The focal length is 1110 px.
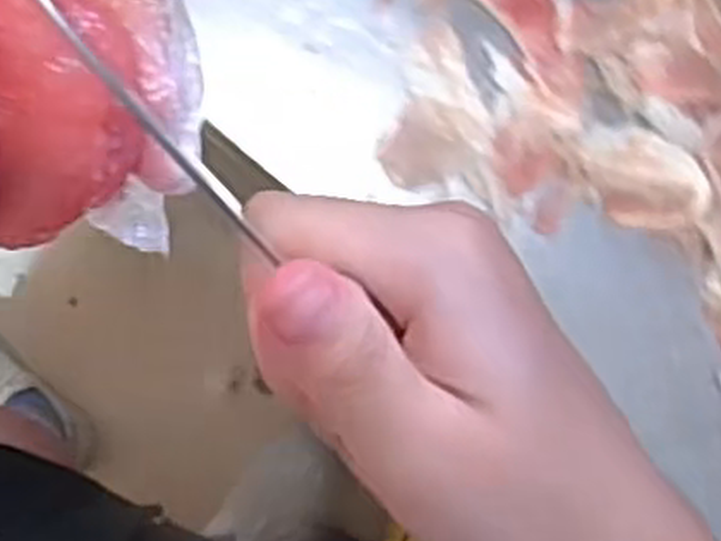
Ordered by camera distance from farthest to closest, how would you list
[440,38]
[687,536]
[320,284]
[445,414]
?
[440,38] → [687,536] → [445,414] → [320,284]

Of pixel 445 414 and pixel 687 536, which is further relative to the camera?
pixel 687 536

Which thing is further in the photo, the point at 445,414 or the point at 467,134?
the point at 467,134

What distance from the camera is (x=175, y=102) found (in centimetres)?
20.4

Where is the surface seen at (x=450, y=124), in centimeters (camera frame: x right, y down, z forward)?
(4.9, -7.9, 59.9)

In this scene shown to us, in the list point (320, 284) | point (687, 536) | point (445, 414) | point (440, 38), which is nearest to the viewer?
point (320, 284)

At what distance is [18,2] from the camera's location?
0.560 ft

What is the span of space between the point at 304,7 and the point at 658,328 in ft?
0.868

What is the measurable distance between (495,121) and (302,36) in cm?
11.5

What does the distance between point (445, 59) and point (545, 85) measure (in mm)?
56

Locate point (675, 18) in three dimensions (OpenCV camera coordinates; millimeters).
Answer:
(171, -137, 603)

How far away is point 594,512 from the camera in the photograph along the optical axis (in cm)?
25.3

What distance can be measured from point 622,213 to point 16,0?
488mm

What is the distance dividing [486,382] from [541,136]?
39.0 centimetres

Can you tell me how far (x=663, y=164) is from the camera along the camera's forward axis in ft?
2.008

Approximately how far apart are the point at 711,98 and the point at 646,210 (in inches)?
2.72

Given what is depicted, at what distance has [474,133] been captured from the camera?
60.1 centimetres

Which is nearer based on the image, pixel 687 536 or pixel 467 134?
pixel 687 536

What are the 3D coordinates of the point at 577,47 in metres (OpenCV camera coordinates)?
(0.118, -0.121, 0.600)

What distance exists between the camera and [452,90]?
0.602m

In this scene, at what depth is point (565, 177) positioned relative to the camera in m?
0.611

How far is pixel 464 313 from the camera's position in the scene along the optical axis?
0.236m

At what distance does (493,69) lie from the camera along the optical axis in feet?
1.994
